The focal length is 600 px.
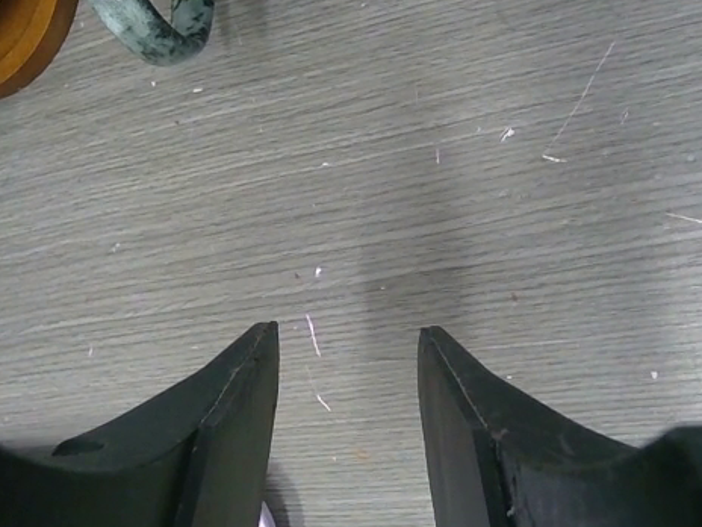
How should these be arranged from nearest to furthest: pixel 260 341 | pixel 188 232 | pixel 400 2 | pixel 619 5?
pixel 260 341
pixel 619 5
pixel 400 2
pixel 188 232

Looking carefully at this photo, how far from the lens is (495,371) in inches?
8.40

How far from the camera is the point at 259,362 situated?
4.64 inches

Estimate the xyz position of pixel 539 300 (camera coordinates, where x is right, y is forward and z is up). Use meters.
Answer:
(0.066, 0.209, -0.013)

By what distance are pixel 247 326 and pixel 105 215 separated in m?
0.082

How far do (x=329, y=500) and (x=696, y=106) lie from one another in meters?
0.193

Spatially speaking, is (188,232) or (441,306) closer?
(441,306)

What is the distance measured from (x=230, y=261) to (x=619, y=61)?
0.161m

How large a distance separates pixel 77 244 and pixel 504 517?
247 mm

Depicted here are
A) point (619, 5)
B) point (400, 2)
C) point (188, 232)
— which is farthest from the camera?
point (188, 232)

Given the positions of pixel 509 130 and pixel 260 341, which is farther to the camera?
pixel 509 130

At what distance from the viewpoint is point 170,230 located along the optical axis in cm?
25.1

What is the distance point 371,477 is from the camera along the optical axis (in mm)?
227

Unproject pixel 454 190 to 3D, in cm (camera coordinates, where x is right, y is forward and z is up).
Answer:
(3.8, 21.6, 2.7)

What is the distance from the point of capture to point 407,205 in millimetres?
221

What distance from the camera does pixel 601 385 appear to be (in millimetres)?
203

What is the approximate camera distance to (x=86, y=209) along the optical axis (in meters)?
0.262

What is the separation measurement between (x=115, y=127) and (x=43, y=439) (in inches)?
5.76

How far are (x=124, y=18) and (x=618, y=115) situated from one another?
0.159 m

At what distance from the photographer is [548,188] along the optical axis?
0.207 m

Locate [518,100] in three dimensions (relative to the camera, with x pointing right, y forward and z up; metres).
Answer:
(0.059, 0.209, 0.057)

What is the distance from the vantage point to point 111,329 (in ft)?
0.853

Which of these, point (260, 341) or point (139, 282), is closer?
point (260, 341)
